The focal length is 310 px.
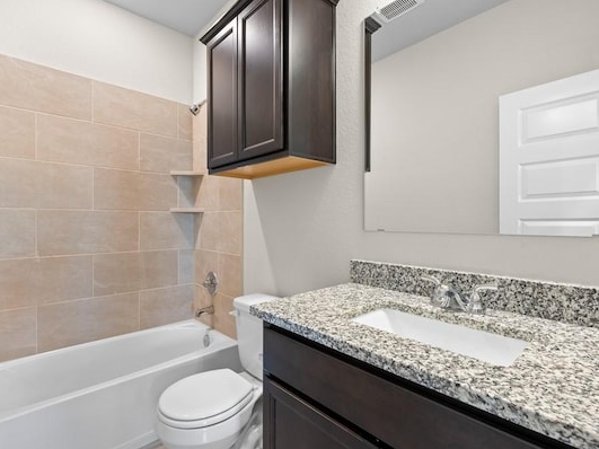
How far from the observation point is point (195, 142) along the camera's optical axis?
252 centimetres

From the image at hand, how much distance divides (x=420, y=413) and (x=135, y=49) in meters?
2.72

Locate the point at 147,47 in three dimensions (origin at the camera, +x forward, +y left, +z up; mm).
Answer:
(2293, 1149, 1322)

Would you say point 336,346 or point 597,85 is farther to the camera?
point 597,85

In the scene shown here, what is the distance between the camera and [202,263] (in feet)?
8.09

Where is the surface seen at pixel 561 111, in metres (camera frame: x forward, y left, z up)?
(0.97, -0.75, 0.33)

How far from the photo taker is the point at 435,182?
1.23 meters

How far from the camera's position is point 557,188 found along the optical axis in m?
0.97

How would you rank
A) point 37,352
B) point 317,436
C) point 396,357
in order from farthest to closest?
point 37,352
point 317,436
point 396,357

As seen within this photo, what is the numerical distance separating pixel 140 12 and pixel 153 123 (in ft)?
2.50

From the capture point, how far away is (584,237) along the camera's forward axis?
0.93 meters

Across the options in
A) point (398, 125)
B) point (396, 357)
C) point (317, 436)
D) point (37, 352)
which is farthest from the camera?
point (37, 352)

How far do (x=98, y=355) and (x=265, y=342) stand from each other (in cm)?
170

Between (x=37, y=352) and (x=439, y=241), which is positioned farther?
(x=37, y=352)

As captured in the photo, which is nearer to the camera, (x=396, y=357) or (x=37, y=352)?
(x=396, y=357)

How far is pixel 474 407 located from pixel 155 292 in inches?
89.7

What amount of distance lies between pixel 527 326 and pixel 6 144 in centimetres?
257

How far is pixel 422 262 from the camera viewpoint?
1.24 metres

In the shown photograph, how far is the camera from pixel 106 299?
2.09m

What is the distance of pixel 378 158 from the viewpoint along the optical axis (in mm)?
1369

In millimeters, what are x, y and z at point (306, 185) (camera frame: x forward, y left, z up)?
(1644, -28, 201)

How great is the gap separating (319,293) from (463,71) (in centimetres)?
94

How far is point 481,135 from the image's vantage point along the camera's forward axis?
3.68 feet
